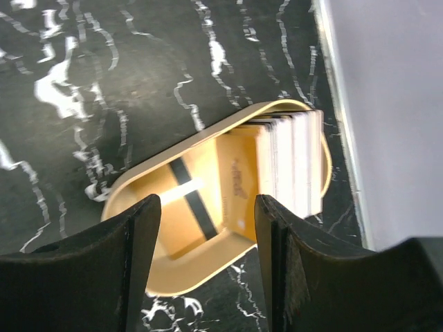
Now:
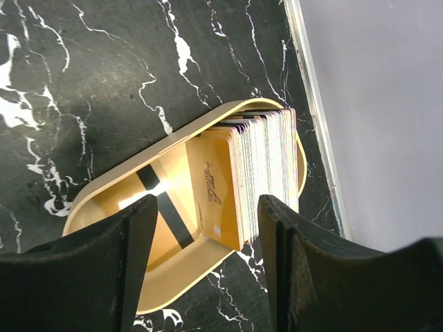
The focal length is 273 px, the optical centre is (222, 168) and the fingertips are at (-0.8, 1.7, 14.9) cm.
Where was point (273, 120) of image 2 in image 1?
[300, 120]
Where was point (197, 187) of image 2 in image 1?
[224, 182]
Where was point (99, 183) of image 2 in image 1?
[134, 172]
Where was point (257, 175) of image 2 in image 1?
[282, 172]
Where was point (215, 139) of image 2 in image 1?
[244, 136]
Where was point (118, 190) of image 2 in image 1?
[151, 180]
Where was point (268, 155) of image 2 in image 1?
[294, 154]
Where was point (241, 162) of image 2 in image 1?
[268, 158]
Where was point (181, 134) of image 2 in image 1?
[212, 130]
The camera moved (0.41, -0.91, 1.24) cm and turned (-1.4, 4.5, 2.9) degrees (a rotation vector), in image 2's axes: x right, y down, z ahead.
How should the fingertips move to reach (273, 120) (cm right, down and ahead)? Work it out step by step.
Same point in image 1: (300, 120)
Lens distortion: small
Without the rotation = (300, 120) rotated by (1.4, -4.5, -2.9) degrees = (275, 111)
Disparity in y = 111 - 120 = -9 px, too small to triangulate
Depth by eye: about 19.4 cm
Right of the camera = (x - centre x) * depth / focal length = (273 - 222) * 19.4 / 273 = 3.6 cm
Down from the camera = (y - centre y) * depth / focal length = (120 - 168) * 19.4 / 273 = -3.4 cm
From the fingertips = (right, down, depth) - fingertips = (3.6, -3.4, 19.4) - (-0.8, 1.7, 14.9) = (4.4, -5.1, 4.5) cm
Between the fingers? no
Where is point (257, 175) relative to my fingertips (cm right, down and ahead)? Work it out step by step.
Same point in image 1: (282, 172)
Lens distortion: small
Without the rotation = (282, 172) rotated by (1.4, -4.5, -2.9) degrees = (260, 163)
Disparity in y = 163 - 175 = -12 px
Pixels from centre = 163 - 168 = -5 px
Depth = (focal length * move down - pixels from centre * move ahead) / disparity = (273 * (-0.91) - (-5) * 1.24) / (-12) = (-248.43 - (-6.2)) / (-12) = -242.23 / (-12) = 20.2 cm
Right of the camera = (x - centre x) * depth / focal length = (257 - 222) * 20.2 / 273 = 2.6 cm
Down from the camera = (y - centre y) * depth / focal length = (175 - 168) * 20.2 / 273 = 0.5 cm
From the fingertips = (right, down, depth) - fingertips = (2.6, 0.5, 20.2) - (-0.8, 1.7, 14.9) = (3.4, -1.2, 5.3) cm
Between the fingers? no
